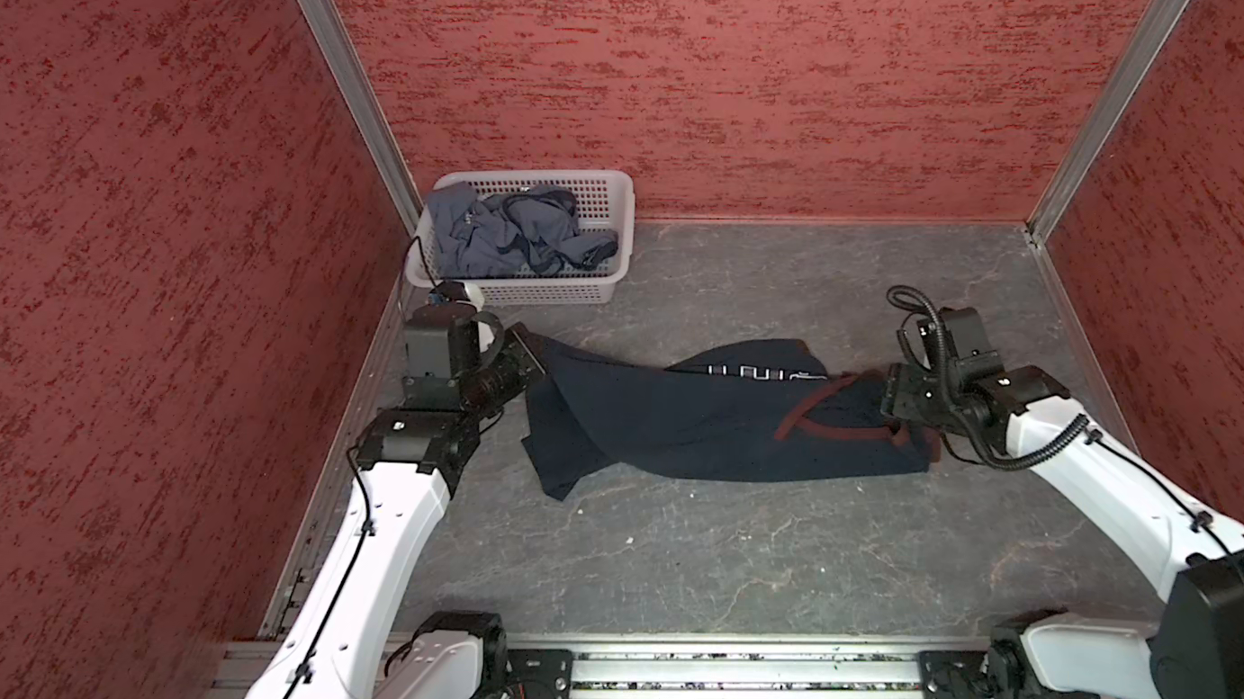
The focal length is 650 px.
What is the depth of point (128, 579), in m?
0.636
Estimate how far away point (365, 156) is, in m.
1.106
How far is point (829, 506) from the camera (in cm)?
90.0
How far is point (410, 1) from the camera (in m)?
0.943
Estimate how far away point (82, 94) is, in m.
0.591
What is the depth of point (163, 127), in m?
0.681
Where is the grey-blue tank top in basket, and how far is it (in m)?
(473, 230), 1.108 m
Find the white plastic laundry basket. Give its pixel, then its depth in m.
(605, 200), 1.204 m
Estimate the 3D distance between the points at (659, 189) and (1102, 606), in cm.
90.7
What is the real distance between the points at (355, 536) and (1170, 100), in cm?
114.5
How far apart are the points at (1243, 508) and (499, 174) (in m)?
1.200
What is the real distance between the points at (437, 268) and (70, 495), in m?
0.558
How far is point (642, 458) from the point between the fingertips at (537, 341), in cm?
23.9
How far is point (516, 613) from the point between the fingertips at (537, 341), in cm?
33.7
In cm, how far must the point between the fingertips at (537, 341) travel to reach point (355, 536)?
35.4
